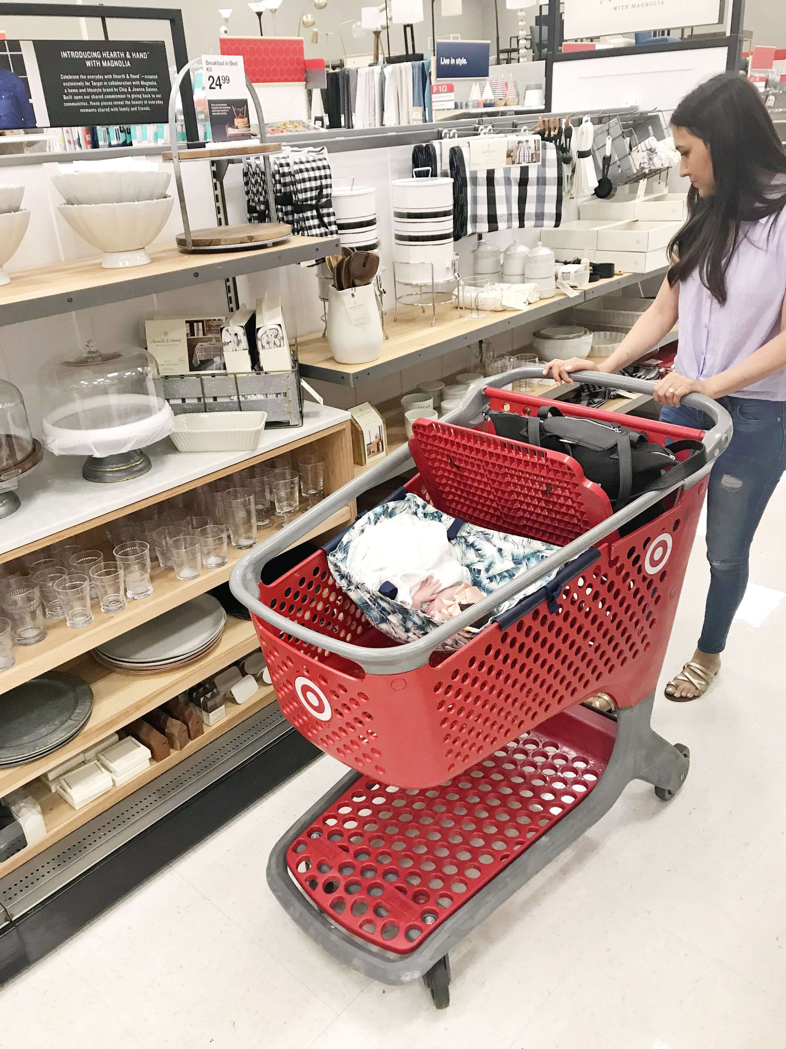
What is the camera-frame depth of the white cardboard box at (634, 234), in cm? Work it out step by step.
Edge pixels: (598, 230), (676, 233)
Actual size across the line of sight ≈ 33.0 cm
Size in pixels = sqrt((676 - 598)^2 + (233 - 230)^2) = 78 px
Focal length ≈ 820 px
Distance from the camera = focal length * actual size / size in pixels = 820 * 33.0 / 78 = 346.9 cm
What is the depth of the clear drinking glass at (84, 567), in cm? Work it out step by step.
Edge pixels: (91, 549), (91, 599)
Actual size across the line of sight ≈ 12.3 cm
Size in pixels = 599 - 549 = 50 px
Distance from the camera = focal length * actual size / size in pixels = 820 * 12.3 / 50 = 201.7 cm
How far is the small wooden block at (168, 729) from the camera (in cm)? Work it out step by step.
Edge pixels: (154, 709), (185, 745)
Actual size across the line of sight ≈ 12.4 cm
Size in pixels = sqrt((185 - 154)^2 + (745 - 709)^2) = 48 px
Distance from the camera = focal length * actual size / size in pixels = 820 * 12.4 / 48 = 211.8 cm
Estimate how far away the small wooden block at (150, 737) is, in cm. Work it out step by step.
Edge pixels: (131, 722), (168, 756)
Actual size across the line of sight ≈ 12.8 cm
Size in pixels = sqrt((168 - 131)^2 + (756 - 722)^2) = 50 px
Distance from the camera = focal length * actual size / size in pixels = 820 * 12.8 / 50 = 209.9 cm
